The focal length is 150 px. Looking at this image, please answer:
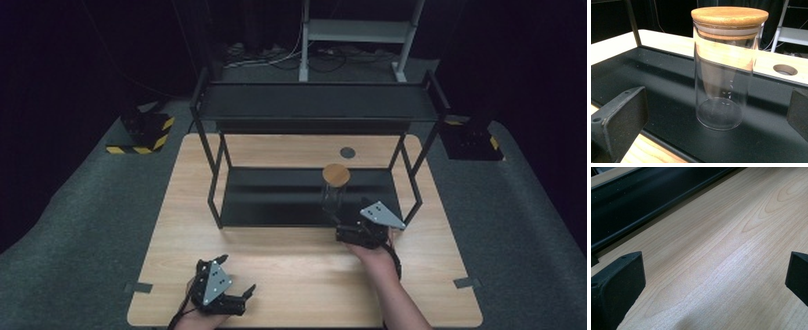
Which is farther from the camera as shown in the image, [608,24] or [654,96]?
[608,24]

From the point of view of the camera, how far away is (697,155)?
6.04 inches

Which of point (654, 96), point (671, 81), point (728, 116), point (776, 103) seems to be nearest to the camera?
point (728, 116)

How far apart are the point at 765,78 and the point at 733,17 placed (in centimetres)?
18.9

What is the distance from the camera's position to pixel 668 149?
0.513 ft

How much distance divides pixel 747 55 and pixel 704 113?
3.27 inches

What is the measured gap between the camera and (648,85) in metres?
0.259

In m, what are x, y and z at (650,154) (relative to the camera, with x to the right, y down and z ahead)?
(-0.056, 0.084, 0.170)

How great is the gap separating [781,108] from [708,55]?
143 millimetres

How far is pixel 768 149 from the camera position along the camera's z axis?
0.156 metres

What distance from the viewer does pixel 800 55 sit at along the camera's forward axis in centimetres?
175.8

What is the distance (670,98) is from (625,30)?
1.260 meters

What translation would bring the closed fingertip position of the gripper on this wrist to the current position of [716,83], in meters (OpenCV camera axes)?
(0.005, -0.004, 0.031)

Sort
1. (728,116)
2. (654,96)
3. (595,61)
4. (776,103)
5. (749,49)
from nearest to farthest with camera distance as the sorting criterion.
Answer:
(749,49), (728,116), (776,103), (654,96), (595,61)

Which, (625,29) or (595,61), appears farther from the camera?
(625,29)

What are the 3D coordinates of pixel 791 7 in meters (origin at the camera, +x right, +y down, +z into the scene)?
(0.966, -0.774, 1.506)

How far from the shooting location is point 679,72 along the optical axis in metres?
0.291

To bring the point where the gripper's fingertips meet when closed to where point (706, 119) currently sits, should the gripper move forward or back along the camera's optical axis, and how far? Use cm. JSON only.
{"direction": "forward", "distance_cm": 6.3}

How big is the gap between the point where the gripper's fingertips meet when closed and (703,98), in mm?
53

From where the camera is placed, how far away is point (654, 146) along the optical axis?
17.9 cm

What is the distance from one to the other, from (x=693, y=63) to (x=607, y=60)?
0.655 ft

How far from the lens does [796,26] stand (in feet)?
5.181

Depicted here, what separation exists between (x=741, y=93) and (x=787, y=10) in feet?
5.956

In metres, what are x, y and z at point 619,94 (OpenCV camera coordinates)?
(-0.130, 0.020, 0.242)

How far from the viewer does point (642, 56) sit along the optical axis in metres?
0.356

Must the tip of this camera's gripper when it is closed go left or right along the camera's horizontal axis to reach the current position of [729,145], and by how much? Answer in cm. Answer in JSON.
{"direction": "right", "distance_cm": 2.1}

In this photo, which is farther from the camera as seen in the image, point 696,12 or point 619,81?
point 619,81
